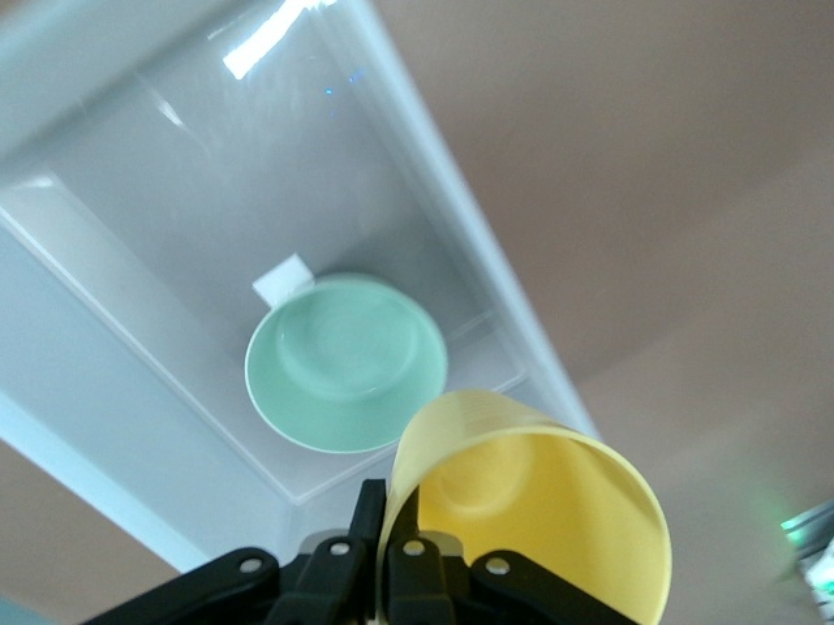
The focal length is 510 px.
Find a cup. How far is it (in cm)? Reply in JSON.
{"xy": [549, 513], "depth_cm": 20.5}
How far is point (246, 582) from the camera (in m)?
0.103
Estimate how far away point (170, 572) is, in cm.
43.7
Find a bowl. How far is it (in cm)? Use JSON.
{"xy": [347, 362], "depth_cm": 35.7}
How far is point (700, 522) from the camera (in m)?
0.497
